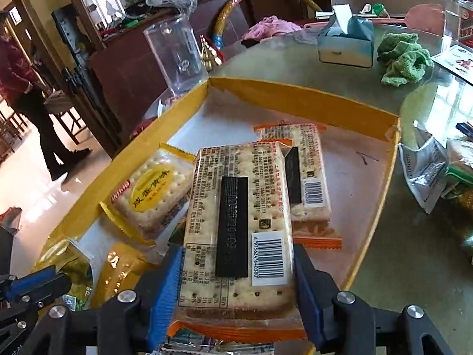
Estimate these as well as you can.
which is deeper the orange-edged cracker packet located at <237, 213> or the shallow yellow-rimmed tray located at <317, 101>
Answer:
The shallow yellow-rimmed tray sits farther back.
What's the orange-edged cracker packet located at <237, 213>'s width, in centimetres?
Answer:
I'd say 5.1 centimetres.
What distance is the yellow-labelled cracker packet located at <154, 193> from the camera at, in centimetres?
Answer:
Close to 21.5 centimetres.
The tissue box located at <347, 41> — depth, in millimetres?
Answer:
The tissue box located at <347, 41> sits about 289 millimetres away.
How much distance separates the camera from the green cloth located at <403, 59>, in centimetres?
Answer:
Estimated at 25.7 centimetres.
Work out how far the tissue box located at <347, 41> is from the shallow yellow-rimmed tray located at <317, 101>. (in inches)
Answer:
It's about 6.7 inches.
